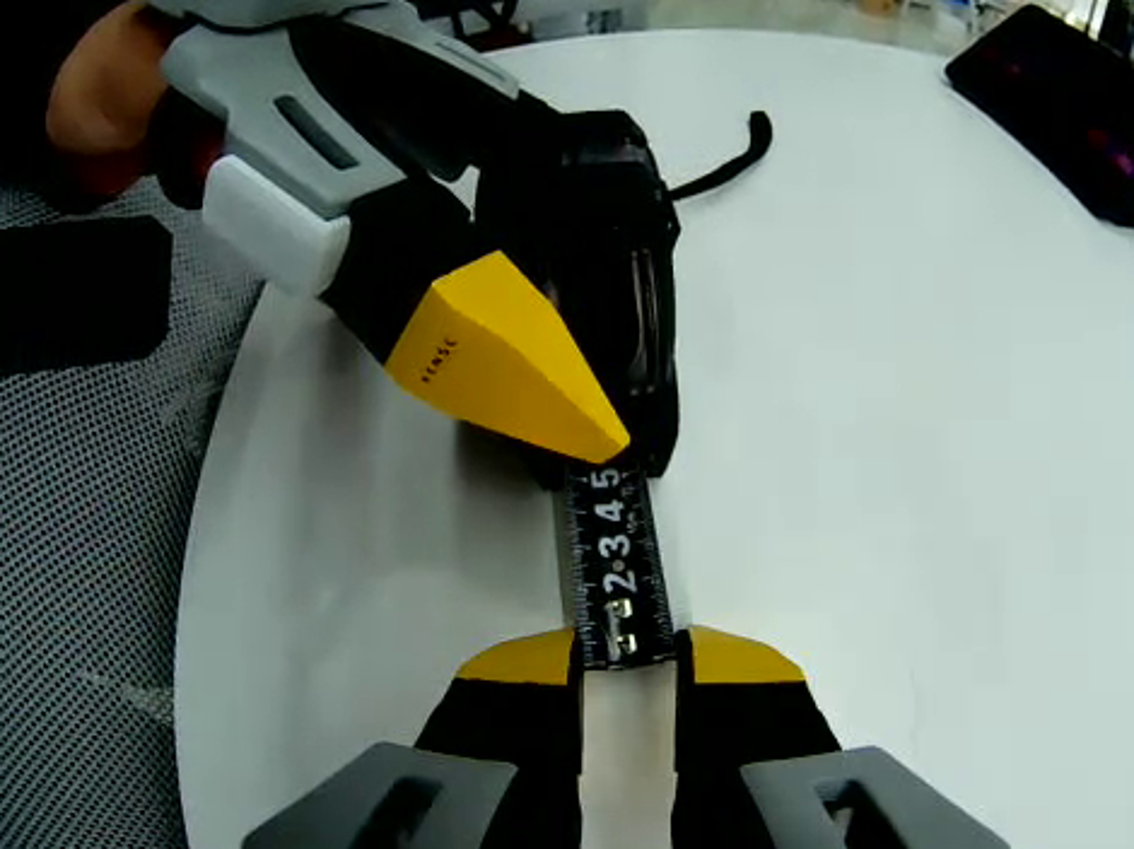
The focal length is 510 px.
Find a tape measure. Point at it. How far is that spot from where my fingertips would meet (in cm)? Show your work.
Where the fingertips would meet: at (648, 609), depth ~ 12.5 cm
Tape measure: at (621, 613), depth ~ 10.9 cm
Forward = object depth - fingertip depth = 10.9 - 12.5 = -1.6 cm
Right of the fingertips ~ -0.7 cm
Down from the fingertips ~ -0.7 cm
Straight-line distance = sqrt(forward**2 + right**2 + down**2) = sqrt((-1.6)**2 + (-0.7)**2 + (-0.7)**2) = 1.9 cm
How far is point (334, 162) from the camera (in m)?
0.086
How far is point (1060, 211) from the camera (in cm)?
23.1
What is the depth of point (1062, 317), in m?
0.181
